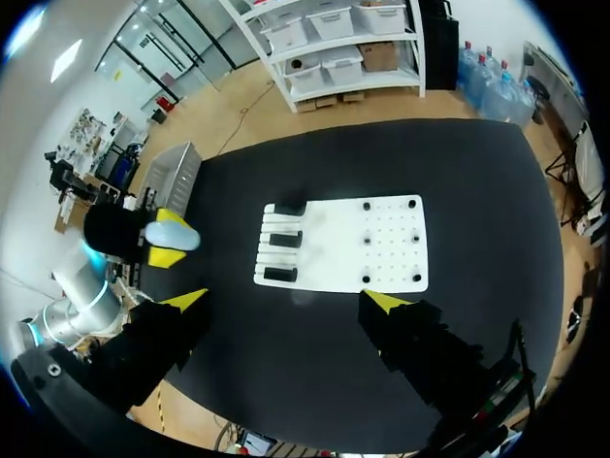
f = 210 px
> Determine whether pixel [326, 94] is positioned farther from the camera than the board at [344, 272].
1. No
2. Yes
2
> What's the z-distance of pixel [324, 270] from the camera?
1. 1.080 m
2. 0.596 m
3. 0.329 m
3
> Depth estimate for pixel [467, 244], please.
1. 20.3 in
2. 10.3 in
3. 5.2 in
2
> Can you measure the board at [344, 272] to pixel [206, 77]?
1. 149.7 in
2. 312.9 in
1
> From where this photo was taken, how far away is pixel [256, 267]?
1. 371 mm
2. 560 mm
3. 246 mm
1
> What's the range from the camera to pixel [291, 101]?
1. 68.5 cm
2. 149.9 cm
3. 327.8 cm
2
